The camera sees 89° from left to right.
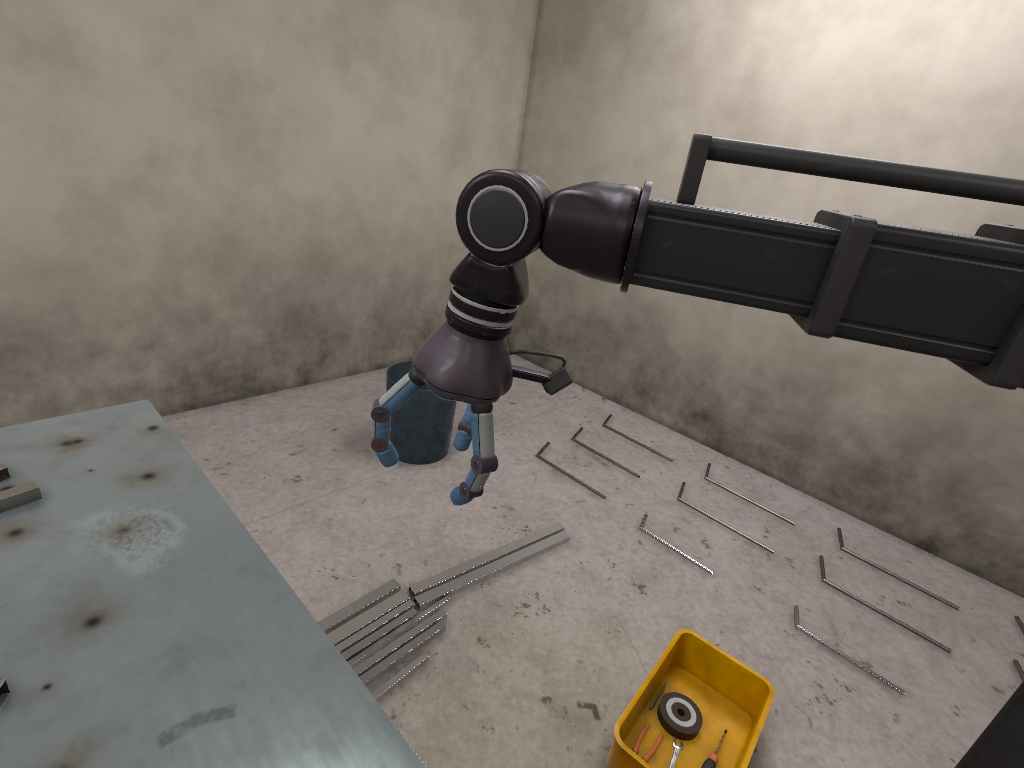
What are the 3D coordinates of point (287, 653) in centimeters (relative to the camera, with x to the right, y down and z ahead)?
(-24.3, 29.2, 56.6)

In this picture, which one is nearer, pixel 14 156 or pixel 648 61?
pixel 14 156

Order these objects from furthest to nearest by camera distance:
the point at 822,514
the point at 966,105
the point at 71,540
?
the point at 822,514 → the point at 966,105 → the point at 71,540

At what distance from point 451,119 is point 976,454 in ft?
10.134

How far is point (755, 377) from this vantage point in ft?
9.082

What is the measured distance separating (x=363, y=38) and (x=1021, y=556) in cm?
374.0

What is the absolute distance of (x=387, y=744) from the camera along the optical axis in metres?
0.496

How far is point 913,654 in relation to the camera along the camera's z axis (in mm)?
1833

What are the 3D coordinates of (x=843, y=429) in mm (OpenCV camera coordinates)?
(1607, 221, 2531)

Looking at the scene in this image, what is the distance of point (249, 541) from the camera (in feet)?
2.314

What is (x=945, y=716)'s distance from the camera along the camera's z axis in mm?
1624

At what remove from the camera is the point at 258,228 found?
8.298 feet

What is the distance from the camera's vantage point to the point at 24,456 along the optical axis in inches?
31.46

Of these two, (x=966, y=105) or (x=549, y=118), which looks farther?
(x=549, y=118)

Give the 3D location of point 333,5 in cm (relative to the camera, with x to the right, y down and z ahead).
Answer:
(-81.9, -173.7, 239.7)

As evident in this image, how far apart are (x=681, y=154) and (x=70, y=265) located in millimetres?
2859

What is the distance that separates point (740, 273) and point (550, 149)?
332.6 centimetres

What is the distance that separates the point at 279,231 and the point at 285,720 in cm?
254.6

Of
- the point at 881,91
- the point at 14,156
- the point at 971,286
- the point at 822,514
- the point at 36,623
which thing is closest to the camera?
the point at 971,286

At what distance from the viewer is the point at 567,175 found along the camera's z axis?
10.874ft

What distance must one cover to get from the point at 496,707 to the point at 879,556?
6.199 ft

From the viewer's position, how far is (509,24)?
3.107m

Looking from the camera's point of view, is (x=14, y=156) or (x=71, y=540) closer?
(x=71, y=540)
